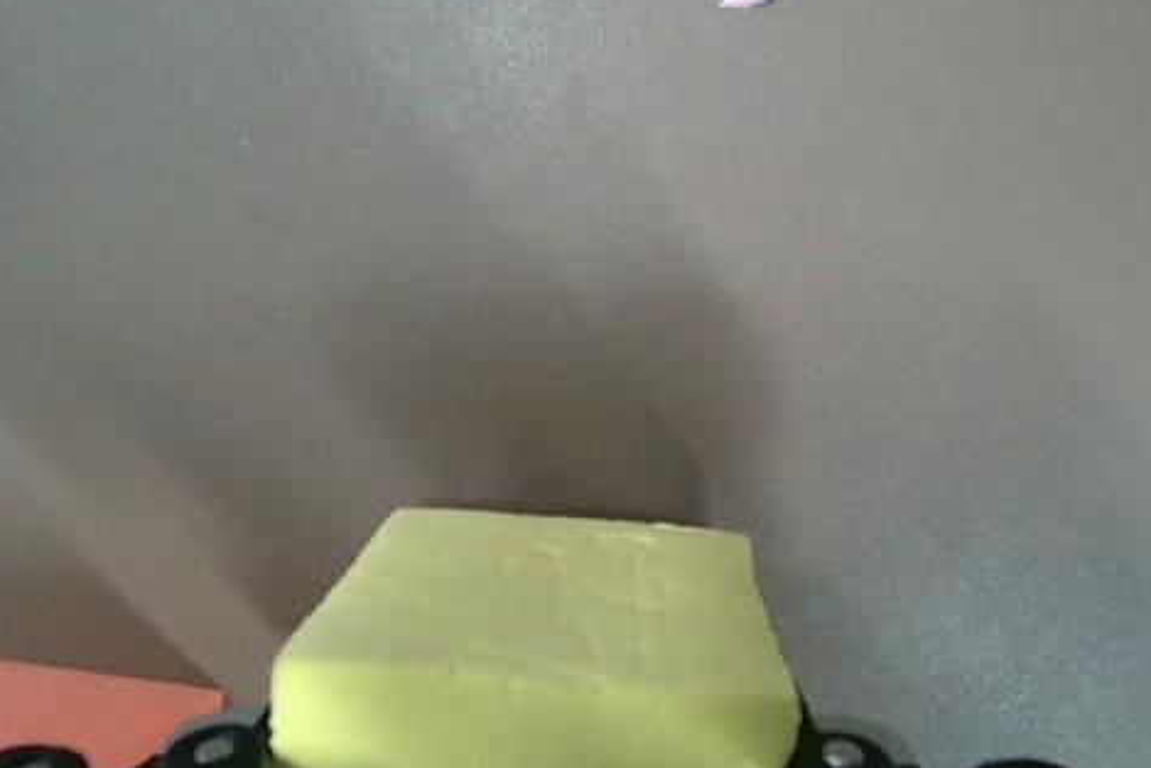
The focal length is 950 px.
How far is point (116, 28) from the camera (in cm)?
17.0
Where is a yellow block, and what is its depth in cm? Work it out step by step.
Location: (538, 712)
Opposite edges: (273, 710), (798, 710)
Size in the image = 798 - 273 = 525 px
True size ≈ 6.2 cm
Depth = focal length · true size / size in the image = 950 · 6.2 / 525 = 11.2 cm
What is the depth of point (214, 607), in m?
0.185
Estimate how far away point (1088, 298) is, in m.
0.171
